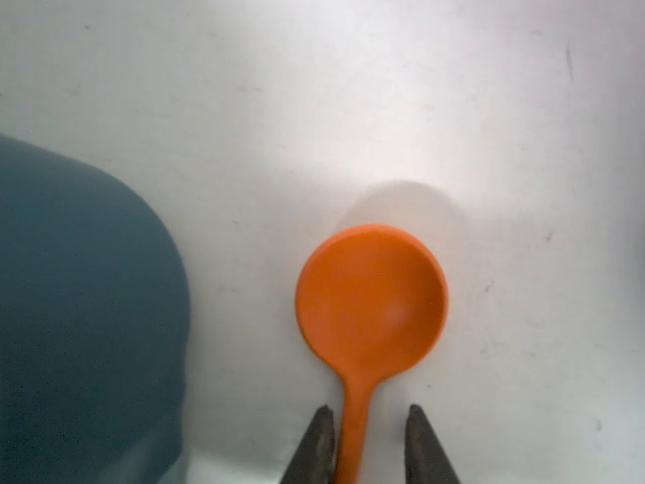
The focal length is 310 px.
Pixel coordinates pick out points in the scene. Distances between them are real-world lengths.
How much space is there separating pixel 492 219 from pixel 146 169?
9.8cm

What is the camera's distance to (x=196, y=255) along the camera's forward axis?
0.093 m

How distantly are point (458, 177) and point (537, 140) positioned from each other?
0.024m

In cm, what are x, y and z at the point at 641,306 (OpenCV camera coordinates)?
(8.9, 1.7, 7.7)

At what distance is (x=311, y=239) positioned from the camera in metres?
0.089

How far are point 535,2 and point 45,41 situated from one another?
0.448 ft

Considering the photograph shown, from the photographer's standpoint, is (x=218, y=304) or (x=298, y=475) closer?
(x=298, y=475)

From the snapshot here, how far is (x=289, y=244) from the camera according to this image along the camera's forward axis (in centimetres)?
9.0

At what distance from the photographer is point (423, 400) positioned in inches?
3.42

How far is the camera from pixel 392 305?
81mm

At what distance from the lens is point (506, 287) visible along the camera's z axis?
8.3cm

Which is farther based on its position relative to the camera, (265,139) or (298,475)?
(265,139)

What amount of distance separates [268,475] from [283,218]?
0.069 m

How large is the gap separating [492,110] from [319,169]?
0.050 metres

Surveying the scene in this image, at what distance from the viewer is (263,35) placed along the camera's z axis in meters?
0.091

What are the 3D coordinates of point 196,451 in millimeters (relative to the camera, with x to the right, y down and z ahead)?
(-35, 56, 94)

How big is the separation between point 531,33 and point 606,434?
107mm

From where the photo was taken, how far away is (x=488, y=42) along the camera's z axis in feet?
0.271

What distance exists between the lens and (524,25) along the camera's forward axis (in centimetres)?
8.1

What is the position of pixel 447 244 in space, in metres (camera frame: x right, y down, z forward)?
(0.036, 0.001, 0.085)
